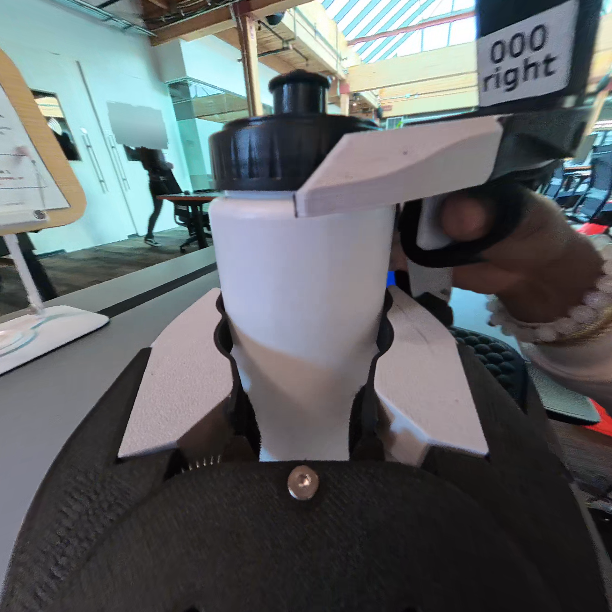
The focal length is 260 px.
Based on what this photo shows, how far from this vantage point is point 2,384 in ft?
0.937

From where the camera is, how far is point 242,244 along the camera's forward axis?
7.9cm

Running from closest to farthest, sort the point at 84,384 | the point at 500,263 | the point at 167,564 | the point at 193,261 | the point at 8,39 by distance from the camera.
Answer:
the point at 167,564, the point at 500,263, the point at 84,384, the point at 193,261, the point at 8,39

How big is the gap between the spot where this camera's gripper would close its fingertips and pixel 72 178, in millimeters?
457

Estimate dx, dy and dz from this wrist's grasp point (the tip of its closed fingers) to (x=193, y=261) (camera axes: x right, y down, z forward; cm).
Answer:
(-29.9, -11.0, 54.3)

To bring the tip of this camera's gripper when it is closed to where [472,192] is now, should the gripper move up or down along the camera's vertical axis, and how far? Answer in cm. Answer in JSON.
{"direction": "up", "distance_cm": 2.9}

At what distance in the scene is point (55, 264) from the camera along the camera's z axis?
3.259 meters

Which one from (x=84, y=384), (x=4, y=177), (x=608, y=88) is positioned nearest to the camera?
(x=84, y=384)

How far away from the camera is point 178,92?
464.1 centimetres

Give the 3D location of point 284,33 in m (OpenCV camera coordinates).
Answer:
(-0.383, -4.931, 4.643)

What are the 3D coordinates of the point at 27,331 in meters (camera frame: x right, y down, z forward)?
(-0.405, 0.036, 0.374)

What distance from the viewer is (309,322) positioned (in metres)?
0.087

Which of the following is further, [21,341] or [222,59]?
[222,59]

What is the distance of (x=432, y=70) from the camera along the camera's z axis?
4.979 m

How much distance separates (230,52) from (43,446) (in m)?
7.056

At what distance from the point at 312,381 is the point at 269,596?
6.2cm

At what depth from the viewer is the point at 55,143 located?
36.9cm

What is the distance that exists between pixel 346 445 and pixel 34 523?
0.332 feet

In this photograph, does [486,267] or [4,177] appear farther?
[4,177]

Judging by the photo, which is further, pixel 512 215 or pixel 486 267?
pixel 486 267

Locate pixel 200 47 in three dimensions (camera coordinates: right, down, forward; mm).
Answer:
(-1833, -4506, 4468)

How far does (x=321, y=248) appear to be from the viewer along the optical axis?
7.6 cm

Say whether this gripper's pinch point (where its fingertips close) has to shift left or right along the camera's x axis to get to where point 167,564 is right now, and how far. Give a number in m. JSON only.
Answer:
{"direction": "left", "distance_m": 0.021}

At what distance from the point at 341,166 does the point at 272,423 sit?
3.92 inches

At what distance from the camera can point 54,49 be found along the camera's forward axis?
327.4 centimetres

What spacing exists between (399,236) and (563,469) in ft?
0.668

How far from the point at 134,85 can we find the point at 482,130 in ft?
20.033
